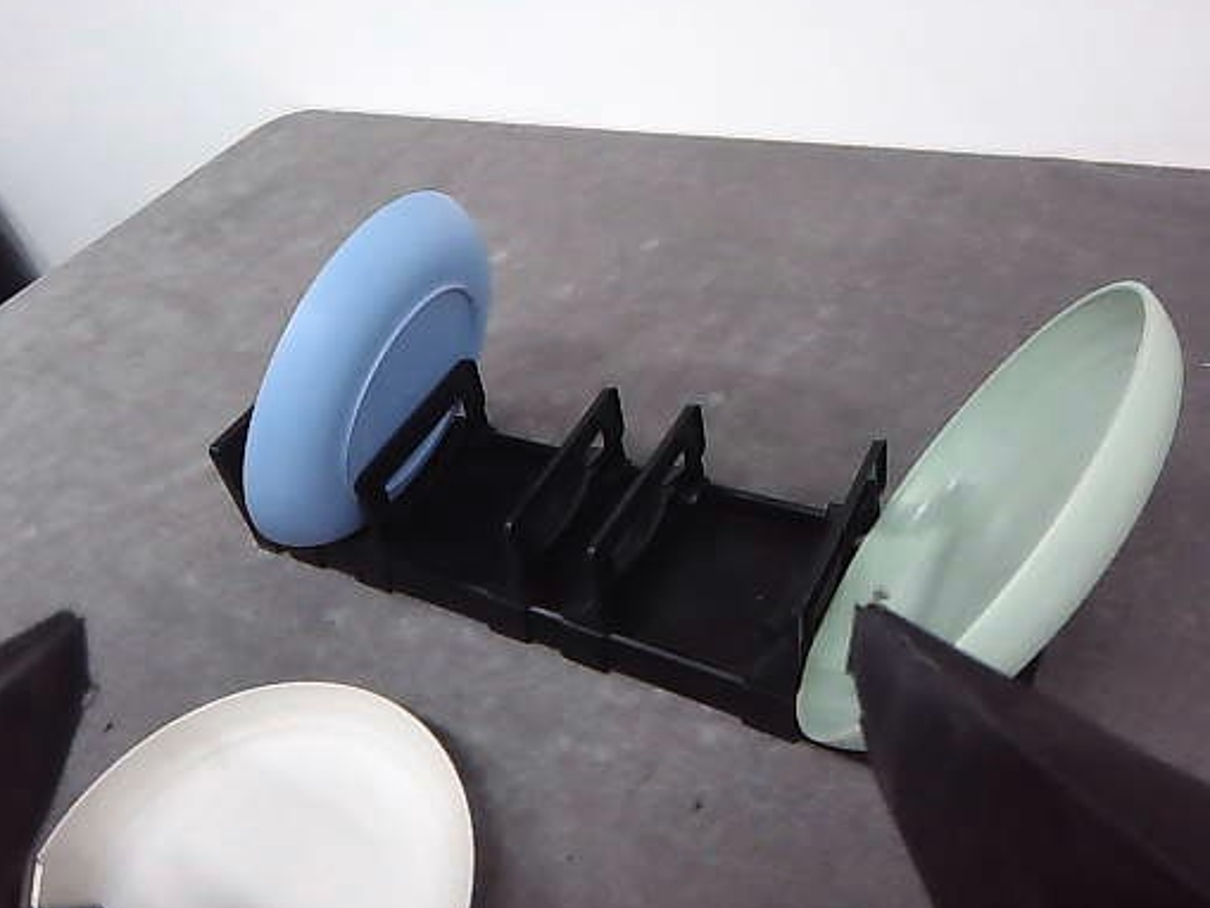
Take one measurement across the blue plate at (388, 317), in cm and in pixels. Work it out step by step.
True size ≈ 18.7 cm
Opposite edges: (254, 523), (468, 214)
Size in the image = sqrt((468 - 254)^2 + (523 - 214)^2) = 376 px
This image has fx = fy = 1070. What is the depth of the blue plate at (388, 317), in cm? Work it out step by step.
Distance = focal length * true size / size in the image = 1070 * 18.7 / 376 = 53.2 cm
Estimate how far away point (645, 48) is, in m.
0.859
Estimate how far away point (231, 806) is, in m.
0.494
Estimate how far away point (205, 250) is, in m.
0.954
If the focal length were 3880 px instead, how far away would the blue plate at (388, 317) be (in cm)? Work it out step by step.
Distance = focal length * true size / size in the image = 3880 * 18.7 / 376 = 193.0 cm
